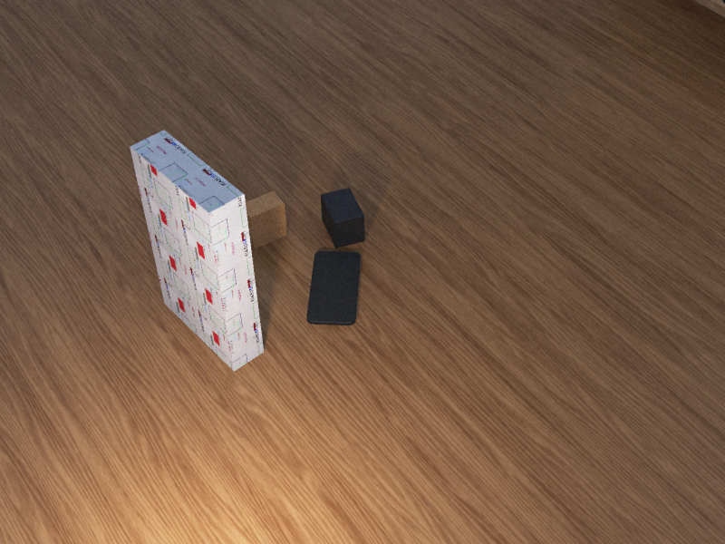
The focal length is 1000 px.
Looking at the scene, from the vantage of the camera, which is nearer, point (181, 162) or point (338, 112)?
point (181, 162)

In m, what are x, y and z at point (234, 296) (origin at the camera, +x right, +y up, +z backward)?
(-0.179, -0.035, -1.394)

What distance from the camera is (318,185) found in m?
1.792

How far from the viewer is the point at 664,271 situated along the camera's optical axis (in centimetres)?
163.1

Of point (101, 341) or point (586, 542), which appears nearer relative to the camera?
point (586, 542)

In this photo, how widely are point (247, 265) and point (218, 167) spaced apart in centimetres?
50.1

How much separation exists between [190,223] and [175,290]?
215 mm

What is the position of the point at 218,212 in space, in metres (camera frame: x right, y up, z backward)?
(-0.184, 0.076, -1.278)

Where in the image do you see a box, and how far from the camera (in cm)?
(265, 219), 164.9 cm

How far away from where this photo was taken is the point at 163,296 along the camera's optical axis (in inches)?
62.07

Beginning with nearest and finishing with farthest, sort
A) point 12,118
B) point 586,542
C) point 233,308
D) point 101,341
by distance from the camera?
point 586,542 < point 233,308 < point 101,341 < point 12,118

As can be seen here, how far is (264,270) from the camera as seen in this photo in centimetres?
164.2

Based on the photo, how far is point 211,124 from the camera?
1922 millimetres

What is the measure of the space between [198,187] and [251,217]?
327 millimetres

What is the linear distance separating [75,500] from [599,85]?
1282mm

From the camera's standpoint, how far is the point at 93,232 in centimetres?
171.1

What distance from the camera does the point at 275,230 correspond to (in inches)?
66.06

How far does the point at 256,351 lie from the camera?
150.2 centimetres
